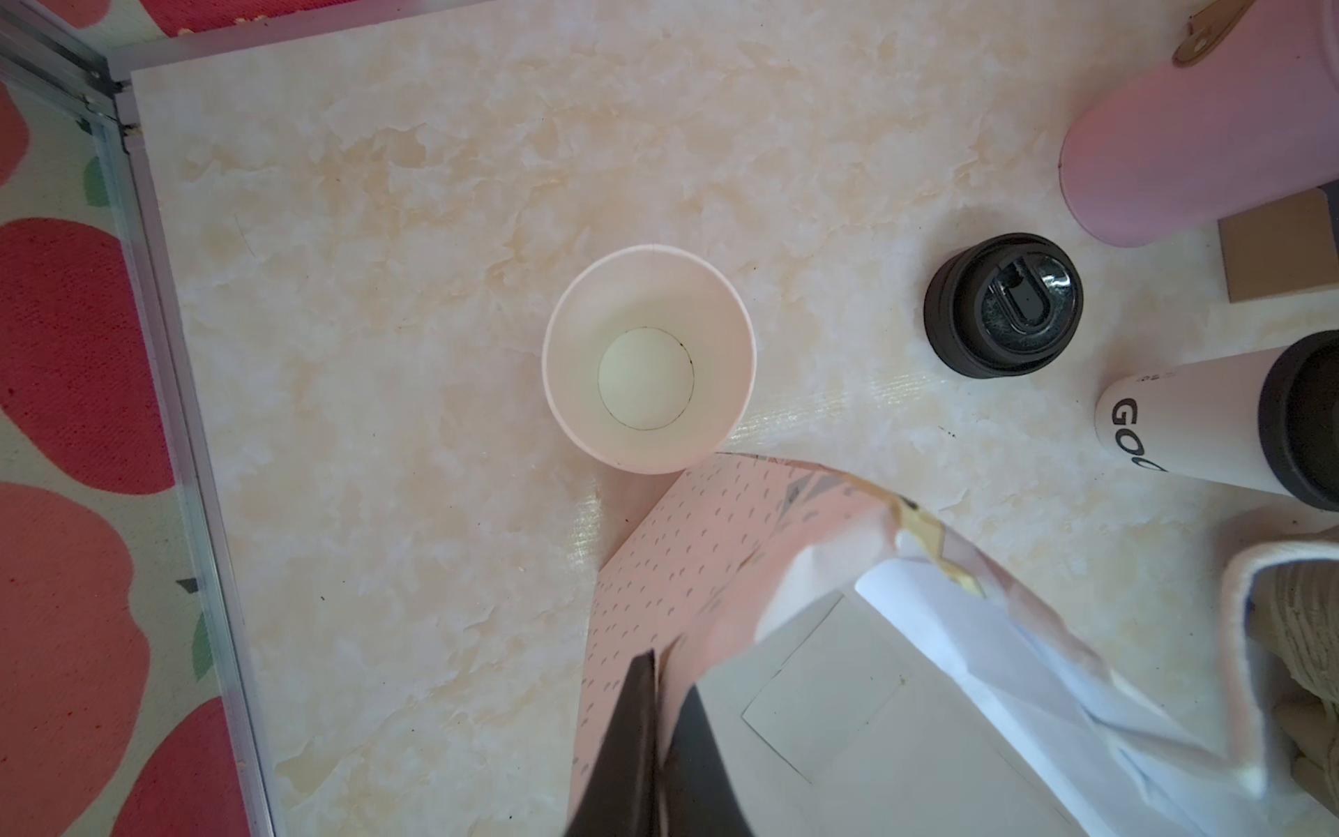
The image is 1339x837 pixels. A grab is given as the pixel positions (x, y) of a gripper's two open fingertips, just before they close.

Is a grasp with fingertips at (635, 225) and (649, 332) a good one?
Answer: Yes

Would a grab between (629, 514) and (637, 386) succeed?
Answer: Yes

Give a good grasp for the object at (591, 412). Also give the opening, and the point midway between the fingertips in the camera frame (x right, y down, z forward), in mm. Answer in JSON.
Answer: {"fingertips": [[536, 333], [604, 354]], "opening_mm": 33, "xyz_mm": [-41, -28, 219]}

